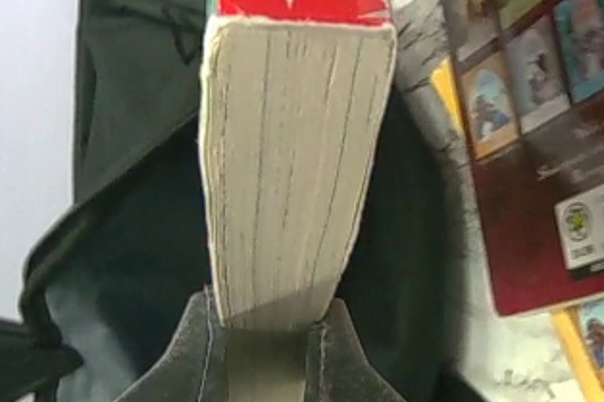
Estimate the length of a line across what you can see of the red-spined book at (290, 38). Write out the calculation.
Physical span ≈ 1.9 cm
Edges: (206, 34), (392, 43)
Span in the image = sqrt((392 - 206)^2 + (43 - 34)^2) = 186 px
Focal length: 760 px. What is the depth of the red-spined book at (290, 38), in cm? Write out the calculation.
Distance = focal length * physical span / span in the image = 760 * 1.9 / 186 = 7.8 cm
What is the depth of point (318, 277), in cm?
10.5
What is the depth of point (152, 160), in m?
0.321
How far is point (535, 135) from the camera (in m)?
0.232
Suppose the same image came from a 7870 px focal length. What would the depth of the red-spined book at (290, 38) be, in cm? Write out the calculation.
Distance = focal length * physical span / span in the image = 7870 * 1.9 / 186 = 80.4 cm
